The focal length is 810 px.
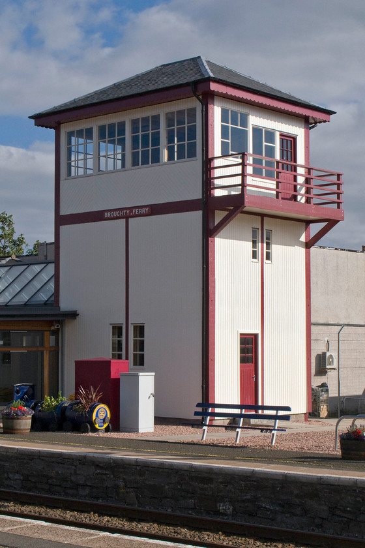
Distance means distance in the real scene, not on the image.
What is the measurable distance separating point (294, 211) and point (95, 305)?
6.39 m

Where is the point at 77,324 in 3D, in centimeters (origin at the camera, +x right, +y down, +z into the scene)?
(-313, 150, 2400)

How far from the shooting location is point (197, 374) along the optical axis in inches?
827

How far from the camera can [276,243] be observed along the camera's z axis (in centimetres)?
2298

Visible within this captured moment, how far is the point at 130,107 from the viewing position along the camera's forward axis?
22.9 m

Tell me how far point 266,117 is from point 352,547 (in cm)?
1551

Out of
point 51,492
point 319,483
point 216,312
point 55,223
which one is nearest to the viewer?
point 319,483

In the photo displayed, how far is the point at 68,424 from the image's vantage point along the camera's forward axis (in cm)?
1875

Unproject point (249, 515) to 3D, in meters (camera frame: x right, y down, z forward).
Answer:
(0.93, 3.33, 11.11)

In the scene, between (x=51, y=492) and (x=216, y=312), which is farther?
(x=216, y=312)

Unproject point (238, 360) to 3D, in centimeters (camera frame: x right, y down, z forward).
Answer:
(150, 232, 2166)

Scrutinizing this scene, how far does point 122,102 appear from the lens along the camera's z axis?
75.2 feet

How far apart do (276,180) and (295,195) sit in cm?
161

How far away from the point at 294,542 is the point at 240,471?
1.42 metres

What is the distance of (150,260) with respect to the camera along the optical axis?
22.3 meters

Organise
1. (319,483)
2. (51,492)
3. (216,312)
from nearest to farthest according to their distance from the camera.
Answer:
(319,483) < (51,492) < (216,312)

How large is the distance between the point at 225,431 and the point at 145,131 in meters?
8.75

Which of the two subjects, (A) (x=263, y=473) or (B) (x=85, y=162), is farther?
(B) (x=85, y=162)

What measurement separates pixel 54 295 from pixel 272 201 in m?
7.64

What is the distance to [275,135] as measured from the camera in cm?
2323

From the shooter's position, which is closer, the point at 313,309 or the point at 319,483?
the point at 319,483

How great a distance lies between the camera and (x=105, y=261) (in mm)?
23500

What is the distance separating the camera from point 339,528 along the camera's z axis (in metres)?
10.2
